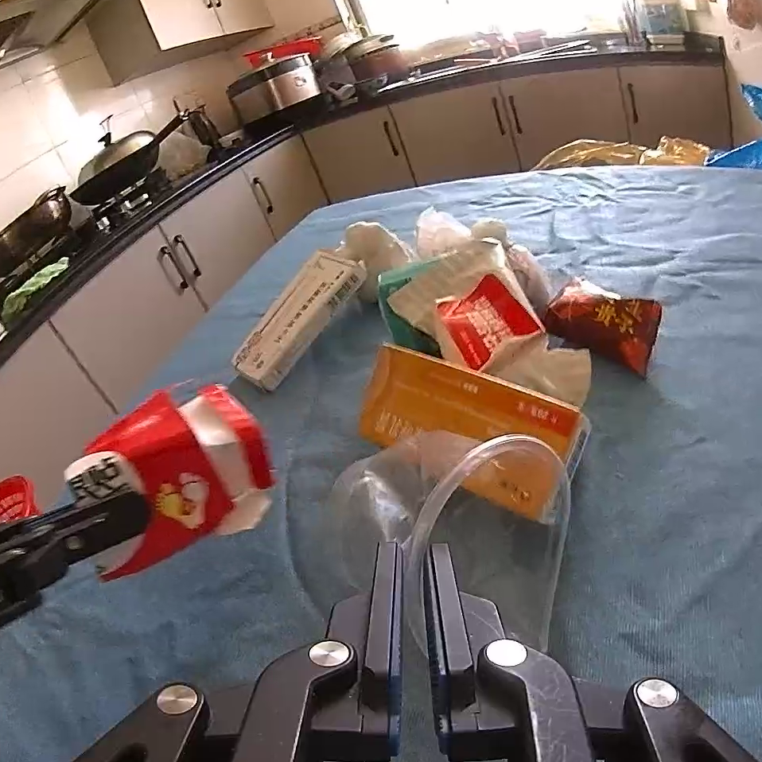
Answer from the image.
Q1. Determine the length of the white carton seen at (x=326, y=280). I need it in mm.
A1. 112mm end to end.

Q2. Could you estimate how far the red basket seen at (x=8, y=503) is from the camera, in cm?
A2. The depth is 38.2cm.

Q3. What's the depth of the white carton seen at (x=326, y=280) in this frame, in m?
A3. 0.337m, roughly.

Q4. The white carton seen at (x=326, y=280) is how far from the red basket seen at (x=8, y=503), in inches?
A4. I'd say 16.0in.

